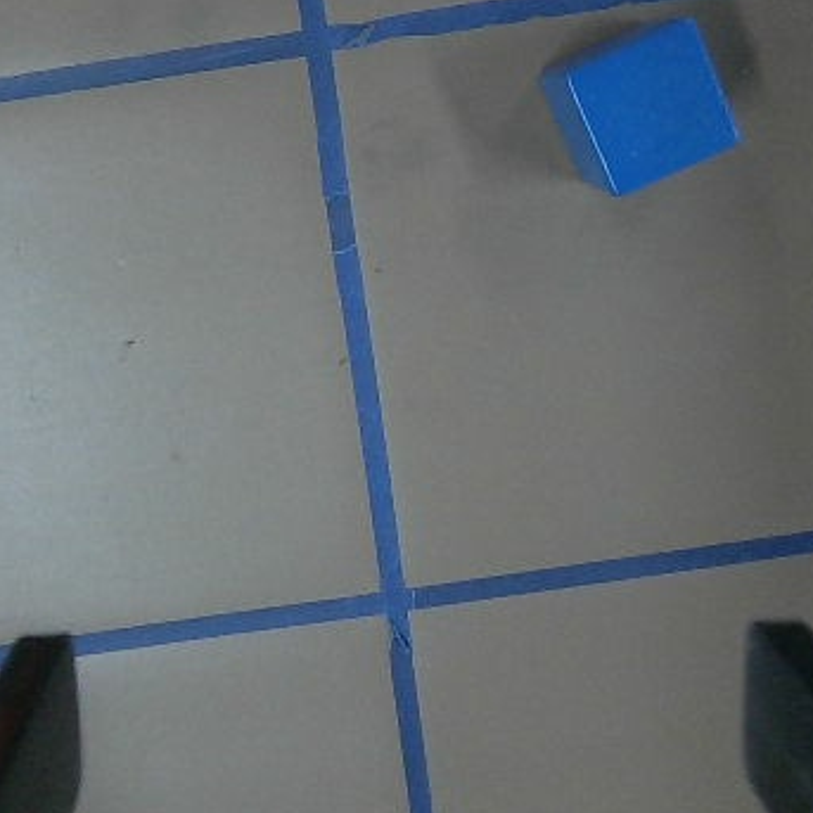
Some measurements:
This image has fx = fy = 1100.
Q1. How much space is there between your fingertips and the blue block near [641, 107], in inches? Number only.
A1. 10.8

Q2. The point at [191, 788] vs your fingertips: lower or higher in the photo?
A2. lower

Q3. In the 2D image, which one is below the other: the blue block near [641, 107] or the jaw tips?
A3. the jaw tips

